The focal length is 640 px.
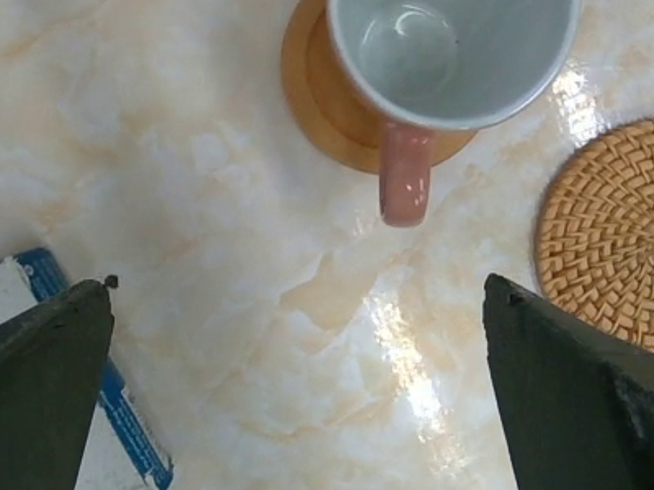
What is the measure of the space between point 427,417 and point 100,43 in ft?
0.698

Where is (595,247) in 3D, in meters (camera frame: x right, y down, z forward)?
(0.111, 0.001, 0.270)

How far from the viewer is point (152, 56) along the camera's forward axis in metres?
0.261

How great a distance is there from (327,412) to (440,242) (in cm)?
8.8

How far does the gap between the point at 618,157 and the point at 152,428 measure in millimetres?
229

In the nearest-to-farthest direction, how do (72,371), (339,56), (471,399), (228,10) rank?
(72,371)
(339,56)
(228,10)
(471,399)

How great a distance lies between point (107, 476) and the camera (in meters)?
0.250

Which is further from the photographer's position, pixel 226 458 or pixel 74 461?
pixel 226 458

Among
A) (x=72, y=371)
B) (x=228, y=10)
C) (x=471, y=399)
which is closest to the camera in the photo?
(x=72, y=371)

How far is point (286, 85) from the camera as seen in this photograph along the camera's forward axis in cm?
25.9

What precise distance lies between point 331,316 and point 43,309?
169 mm

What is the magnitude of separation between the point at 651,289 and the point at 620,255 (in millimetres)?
20

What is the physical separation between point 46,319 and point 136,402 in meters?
0.178

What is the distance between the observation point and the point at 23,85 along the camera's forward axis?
10.28 inches

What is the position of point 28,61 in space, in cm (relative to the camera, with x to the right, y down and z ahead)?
(-12.7, -7.8, 26.0)

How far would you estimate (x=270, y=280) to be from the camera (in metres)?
0.274

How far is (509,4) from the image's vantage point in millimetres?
197

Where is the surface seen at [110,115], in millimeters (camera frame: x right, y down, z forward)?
(-92, -55, 264)

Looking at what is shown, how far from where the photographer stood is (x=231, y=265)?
27.3 cm

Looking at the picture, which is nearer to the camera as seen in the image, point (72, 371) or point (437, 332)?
point (72, 371)

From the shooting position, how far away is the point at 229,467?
0.285 metres

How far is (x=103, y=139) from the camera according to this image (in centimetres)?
26.5

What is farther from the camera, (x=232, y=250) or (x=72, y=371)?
(x=232, y=250)
